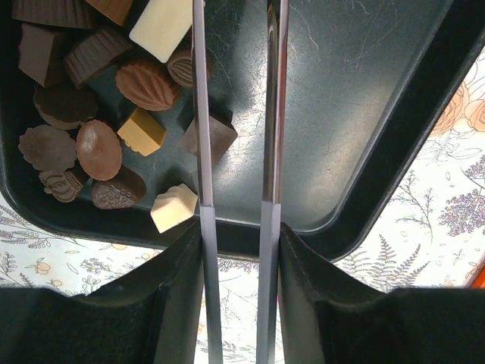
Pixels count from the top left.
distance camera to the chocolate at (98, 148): 0.186 m
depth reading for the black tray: 0.190 m
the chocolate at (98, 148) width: 0.025 m
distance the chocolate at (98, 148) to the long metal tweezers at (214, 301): 0.114 m
